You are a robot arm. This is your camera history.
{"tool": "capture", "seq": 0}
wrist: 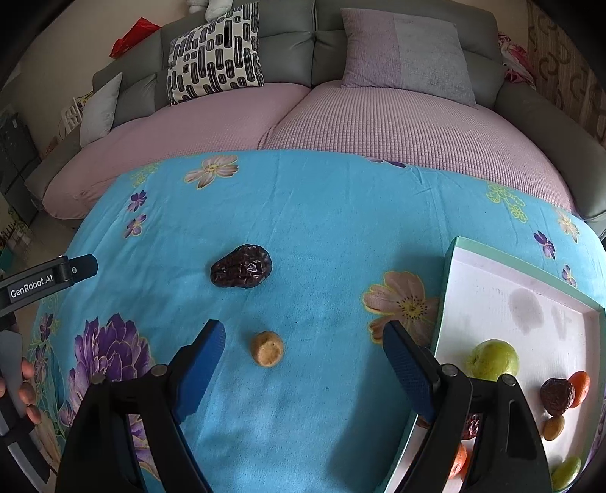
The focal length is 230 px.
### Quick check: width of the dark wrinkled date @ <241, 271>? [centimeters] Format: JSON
{"value_cm": 3.7}

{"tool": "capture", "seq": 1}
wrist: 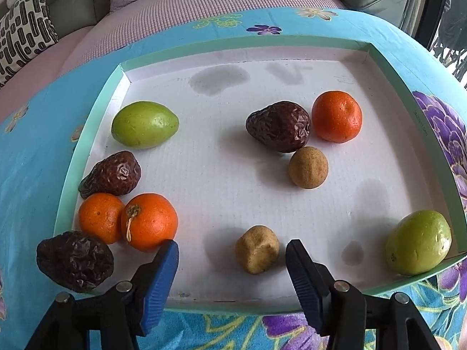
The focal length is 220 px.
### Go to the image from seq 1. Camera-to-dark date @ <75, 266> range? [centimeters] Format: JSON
{"value_cm": 9.1}

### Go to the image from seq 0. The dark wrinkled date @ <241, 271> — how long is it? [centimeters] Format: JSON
{"value_cm": 5.5}

